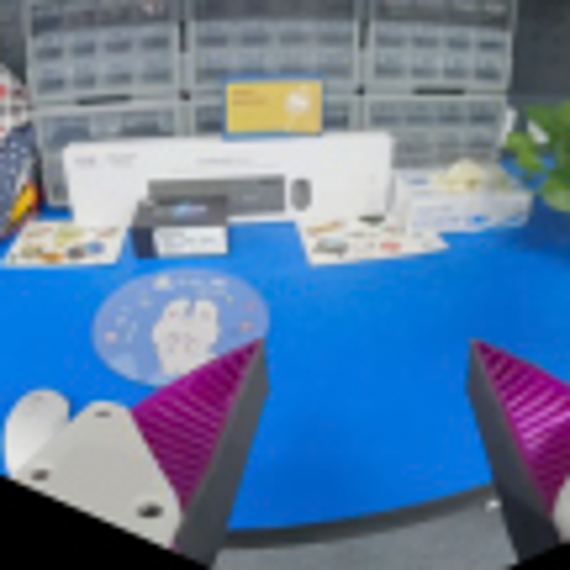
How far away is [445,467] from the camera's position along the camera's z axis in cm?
37.2

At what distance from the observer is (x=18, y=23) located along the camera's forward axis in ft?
2.336

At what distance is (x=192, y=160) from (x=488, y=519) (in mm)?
1252

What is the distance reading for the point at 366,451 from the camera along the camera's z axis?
0.398 meters

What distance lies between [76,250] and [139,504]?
2.197ft

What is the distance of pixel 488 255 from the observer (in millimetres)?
646

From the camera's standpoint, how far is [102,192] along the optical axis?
0.696 m

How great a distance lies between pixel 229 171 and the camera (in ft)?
2.276

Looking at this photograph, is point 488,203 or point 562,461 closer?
point 562,461

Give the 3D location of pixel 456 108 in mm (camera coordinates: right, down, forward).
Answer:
(299, -303, 726)

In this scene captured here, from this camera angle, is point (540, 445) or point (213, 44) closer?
point (540, 445)

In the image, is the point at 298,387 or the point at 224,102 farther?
the point at 224,102

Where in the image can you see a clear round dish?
(176, 324)

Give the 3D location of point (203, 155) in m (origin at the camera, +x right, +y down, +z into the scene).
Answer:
(-0.128, -0.190, 0.675)

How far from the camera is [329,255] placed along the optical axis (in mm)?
665

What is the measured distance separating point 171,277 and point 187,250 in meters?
0.057

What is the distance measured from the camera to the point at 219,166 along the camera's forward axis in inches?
27.05

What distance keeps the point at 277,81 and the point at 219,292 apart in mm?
309
